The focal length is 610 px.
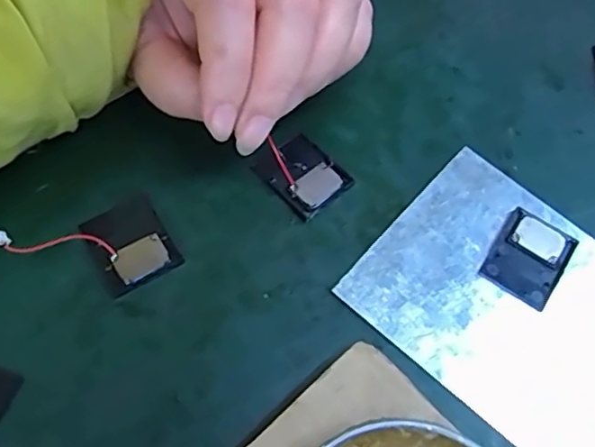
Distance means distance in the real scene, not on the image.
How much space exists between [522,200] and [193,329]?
0.126 metres

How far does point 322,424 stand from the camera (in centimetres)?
16.9

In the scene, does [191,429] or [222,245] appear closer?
[191,429]

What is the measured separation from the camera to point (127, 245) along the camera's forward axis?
0.676 feet

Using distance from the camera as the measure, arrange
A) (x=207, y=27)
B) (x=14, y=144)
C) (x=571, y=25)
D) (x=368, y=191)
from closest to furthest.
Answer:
(x=207, y=27) < (x=14, y=144) < (x=368, y=191) < (x=571, y=25)

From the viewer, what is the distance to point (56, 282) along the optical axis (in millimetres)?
203

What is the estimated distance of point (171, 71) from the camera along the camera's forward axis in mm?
199

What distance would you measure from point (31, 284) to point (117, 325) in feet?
0.108

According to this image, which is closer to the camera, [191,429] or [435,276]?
[191,429]

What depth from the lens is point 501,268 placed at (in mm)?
208

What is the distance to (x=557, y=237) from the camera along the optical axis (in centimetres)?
21.2

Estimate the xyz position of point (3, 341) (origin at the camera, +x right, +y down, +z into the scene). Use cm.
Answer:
(-9.2, 3.7, 19.3)

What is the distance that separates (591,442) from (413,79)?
5.84 inches

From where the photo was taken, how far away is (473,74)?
0.255m

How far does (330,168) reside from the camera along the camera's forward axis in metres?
0.224

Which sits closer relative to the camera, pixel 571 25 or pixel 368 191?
pixel 368 191

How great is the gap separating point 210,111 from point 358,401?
9.6 centimetres

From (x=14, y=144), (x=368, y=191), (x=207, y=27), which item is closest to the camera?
(x=207, y=27)

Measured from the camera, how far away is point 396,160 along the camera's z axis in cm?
23.2

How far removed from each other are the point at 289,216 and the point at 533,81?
0.406 feet

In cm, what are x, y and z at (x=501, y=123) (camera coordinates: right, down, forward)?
(8.2, -4.0, 24.2)

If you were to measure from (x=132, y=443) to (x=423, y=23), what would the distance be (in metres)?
0.203

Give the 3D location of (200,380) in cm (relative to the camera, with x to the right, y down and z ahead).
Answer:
(-3.0, 4.9, 18.9)
